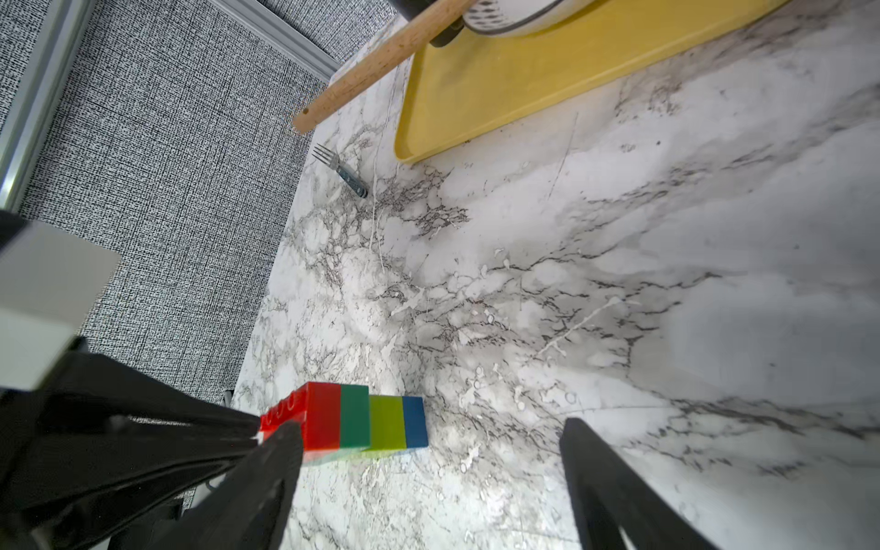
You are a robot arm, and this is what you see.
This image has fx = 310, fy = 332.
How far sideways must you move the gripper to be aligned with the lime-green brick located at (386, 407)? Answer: Probably 30 millimeters to the left.
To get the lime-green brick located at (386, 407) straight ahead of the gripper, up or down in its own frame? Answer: Move down.
